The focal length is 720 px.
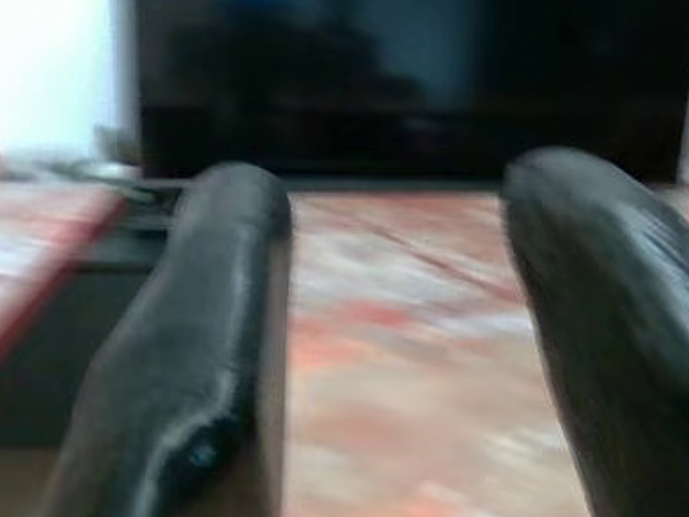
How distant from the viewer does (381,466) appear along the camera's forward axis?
1.176 feet

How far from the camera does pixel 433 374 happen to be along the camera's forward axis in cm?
44.9

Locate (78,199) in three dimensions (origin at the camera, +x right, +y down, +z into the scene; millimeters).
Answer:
(-316, -70, 831)

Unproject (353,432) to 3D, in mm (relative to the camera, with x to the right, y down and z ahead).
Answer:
(4, 92, 386)

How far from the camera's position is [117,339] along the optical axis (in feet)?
0.230

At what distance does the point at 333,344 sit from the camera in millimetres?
484

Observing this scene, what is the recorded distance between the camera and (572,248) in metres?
0.080

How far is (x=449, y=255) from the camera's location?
0.662m

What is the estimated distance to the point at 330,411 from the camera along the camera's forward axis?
15.89 inches

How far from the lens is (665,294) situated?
6.6cm

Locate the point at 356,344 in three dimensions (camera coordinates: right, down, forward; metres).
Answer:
(0.008, 0.057, 0.485)

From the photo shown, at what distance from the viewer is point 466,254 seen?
66.9 centimetres
